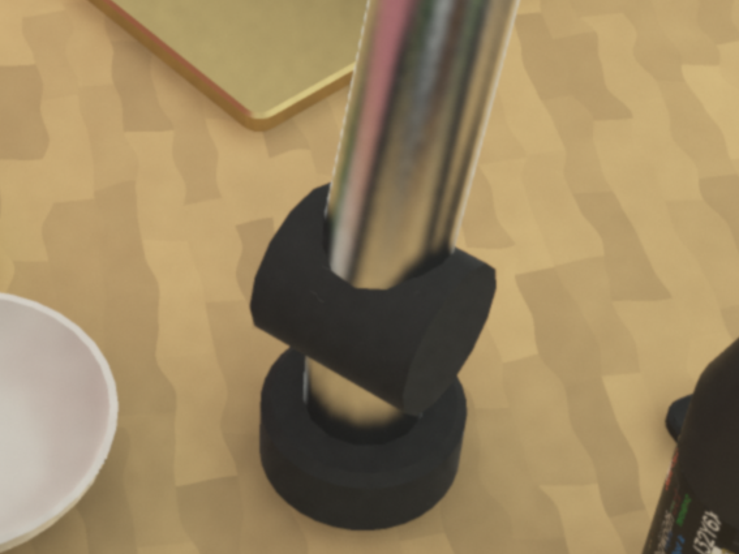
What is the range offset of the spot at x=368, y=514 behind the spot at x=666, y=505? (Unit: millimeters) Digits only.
85
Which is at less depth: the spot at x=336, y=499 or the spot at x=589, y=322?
spot at x=336, y=499
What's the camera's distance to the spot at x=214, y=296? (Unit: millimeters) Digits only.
725
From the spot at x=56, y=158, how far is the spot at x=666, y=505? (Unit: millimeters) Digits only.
348
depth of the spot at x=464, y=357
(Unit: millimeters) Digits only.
620
